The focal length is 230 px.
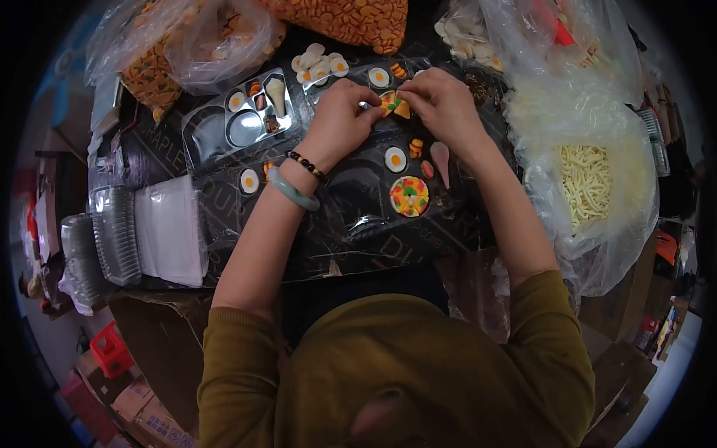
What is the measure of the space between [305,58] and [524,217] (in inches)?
14.96

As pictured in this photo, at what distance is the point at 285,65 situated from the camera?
0.295m

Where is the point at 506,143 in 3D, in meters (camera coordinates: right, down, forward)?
(0.255, -0.140, 0.320)

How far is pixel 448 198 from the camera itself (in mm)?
324

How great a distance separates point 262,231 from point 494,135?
0.374 meters

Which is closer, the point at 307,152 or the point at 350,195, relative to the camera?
the point at 307,152

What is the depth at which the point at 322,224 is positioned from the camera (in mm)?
331

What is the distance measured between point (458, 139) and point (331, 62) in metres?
0.231

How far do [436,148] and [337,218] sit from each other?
17.5 cm

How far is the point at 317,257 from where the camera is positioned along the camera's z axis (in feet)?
1.109

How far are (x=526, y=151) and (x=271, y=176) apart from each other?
38.3 centimetres

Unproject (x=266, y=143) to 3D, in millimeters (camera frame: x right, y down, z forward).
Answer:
(-138, -121, 312)

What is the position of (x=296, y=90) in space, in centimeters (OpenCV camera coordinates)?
(-9.7, -20.8, 30.6)

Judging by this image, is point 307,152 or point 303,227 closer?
point 307,152

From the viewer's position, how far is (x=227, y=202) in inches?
12.71

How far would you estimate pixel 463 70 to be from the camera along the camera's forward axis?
30.3 centimetres

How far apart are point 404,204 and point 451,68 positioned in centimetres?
25.8

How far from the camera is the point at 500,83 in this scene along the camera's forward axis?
29.5 centimetres

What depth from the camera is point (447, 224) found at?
336 millimetres

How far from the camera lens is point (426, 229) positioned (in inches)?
13.28
